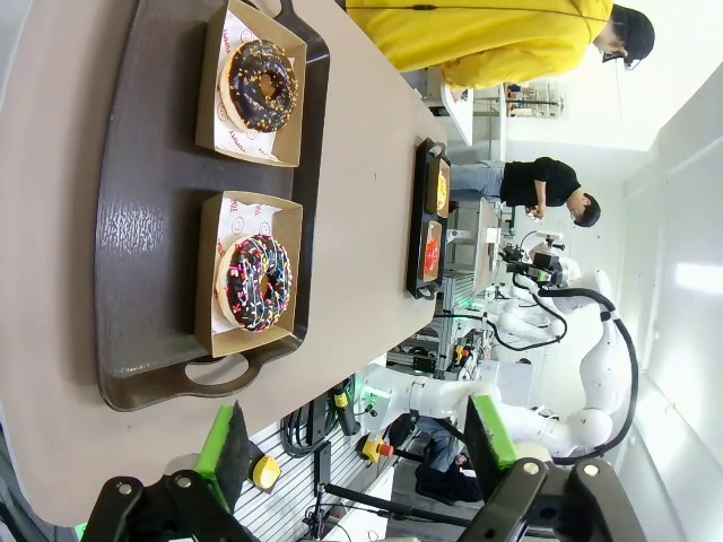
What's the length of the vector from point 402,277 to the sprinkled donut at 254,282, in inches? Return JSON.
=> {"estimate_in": 22.9}
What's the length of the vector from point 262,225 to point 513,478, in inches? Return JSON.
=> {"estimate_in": 14.2}
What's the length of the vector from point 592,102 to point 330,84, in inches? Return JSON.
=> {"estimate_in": 188.4}
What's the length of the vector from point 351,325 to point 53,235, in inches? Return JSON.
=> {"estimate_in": 20.5}
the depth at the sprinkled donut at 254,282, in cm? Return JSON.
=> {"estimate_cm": 36.7}
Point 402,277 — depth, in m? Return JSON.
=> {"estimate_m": 0.916}
